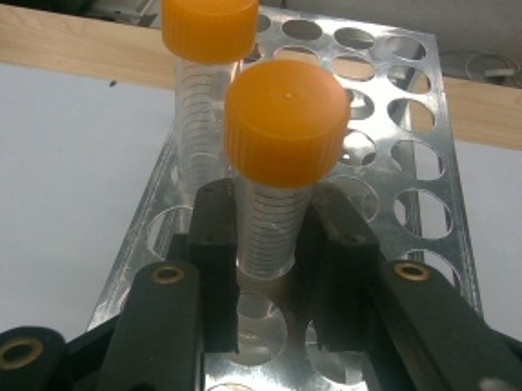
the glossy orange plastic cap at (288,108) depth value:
2 in
